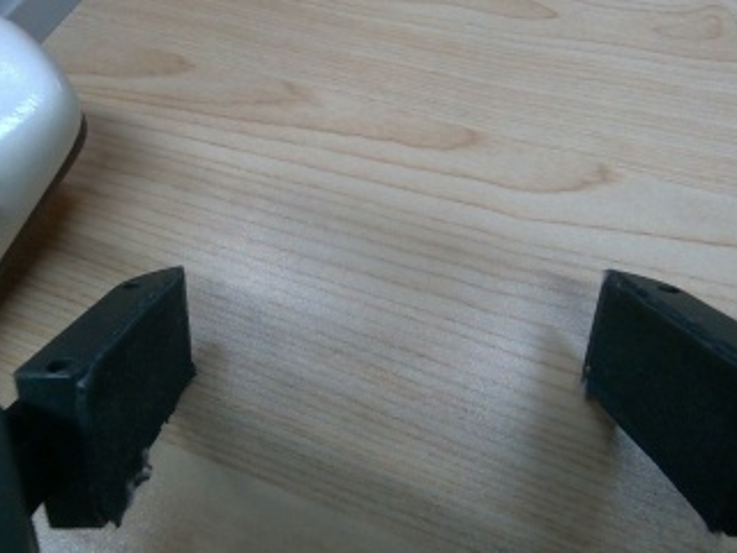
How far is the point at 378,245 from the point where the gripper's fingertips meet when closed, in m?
0.014

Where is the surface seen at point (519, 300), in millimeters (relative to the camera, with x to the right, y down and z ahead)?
(33, 5, 111)

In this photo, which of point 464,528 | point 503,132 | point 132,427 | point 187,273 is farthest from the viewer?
point 503,132

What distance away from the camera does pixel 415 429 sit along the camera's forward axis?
0.321 ft

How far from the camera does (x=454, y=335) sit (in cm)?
10.7

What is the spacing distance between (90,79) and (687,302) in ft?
0.499

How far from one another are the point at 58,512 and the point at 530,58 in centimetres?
15.3

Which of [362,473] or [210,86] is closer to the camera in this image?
[362,473]

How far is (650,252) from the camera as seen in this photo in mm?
118

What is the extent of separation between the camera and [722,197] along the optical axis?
126 millimetres

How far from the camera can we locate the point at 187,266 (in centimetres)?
11.1

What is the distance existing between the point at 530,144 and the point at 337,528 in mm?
102

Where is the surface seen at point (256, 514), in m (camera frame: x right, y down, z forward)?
(-0.020, 0.043, 0.089)

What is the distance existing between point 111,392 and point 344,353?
0.050m

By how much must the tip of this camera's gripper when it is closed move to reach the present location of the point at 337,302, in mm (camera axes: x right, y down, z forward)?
(-9, -1, -4)

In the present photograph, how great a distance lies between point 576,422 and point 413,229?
0.175 ft

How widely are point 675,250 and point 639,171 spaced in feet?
0.074

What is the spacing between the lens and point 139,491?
8.9 centimetres

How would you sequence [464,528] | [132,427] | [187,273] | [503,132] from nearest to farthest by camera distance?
[132,427], [464,528], [187,273], [503,132]

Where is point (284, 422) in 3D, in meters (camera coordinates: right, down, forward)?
(-0.016, 0.028, 0.097)

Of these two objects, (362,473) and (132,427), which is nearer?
(132,427)

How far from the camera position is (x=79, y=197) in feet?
0.387

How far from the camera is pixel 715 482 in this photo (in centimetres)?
6.8

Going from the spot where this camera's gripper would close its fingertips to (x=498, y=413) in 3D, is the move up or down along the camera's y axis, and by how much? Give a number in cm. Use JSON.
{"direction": "down", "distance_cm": 2.1}

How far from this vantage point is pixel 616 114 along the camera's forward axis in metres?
0.137

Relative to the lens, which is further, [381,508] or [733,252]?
[733,252]

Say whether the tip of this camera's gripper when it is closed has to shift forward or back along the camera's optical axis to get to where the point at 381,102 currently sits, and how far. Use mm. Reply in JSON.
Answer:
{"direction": "forward", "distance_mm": 24}
